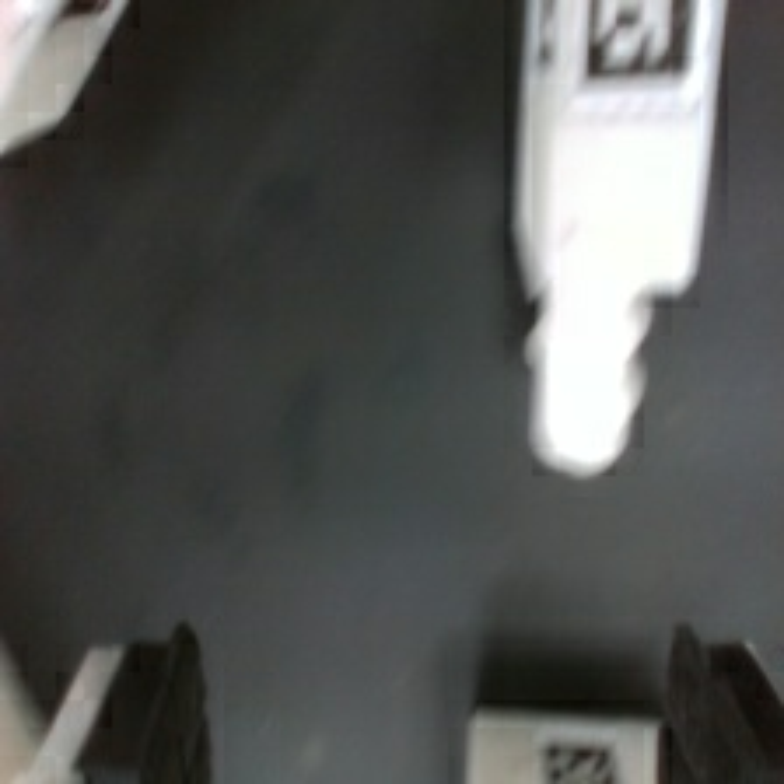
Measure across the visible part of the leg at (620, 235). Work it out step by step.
Real size ≈ 4.5 cm
Edges: (513, 228), (701, 241)
Size in pixels = √((701 - 513)² + (241 - 228)²) = 188 px
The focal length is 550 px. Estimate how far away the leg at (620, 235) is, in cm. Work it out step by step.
Depth = focal length · real size / size in pixels = 550 · 4.5 / 188 = 13.2 cm
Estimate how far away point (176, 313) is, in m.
0.150
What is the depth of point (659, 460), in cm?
15.3
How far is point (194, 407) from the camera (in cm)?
15.6
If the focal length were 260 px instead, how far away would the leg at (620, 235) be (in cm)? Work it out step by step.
Depth = focal length · real size / size in pixels = 260 · 4.5 / 188 = 6.2 cm
